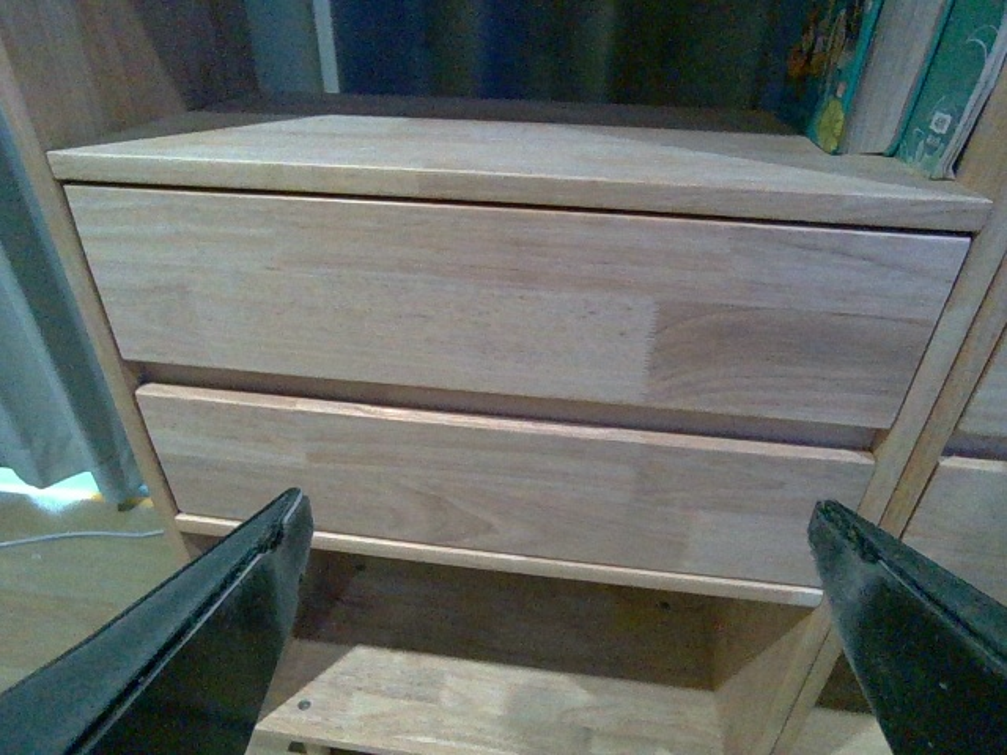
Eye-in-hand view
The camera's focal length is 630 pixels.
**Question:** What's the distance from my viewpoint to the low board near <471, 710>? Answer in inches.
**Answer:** It's 28.7 in away.

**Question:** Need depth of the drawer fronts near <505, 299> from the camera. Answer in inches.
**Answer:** I'd estimate 15.7 in.

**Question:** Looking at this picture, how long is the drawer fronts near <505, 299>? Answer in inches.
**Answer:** Somewhere around 21.6 in.

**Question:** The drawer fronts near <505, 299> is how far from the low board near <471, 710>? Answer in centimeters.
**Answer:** About 54.8 cm.

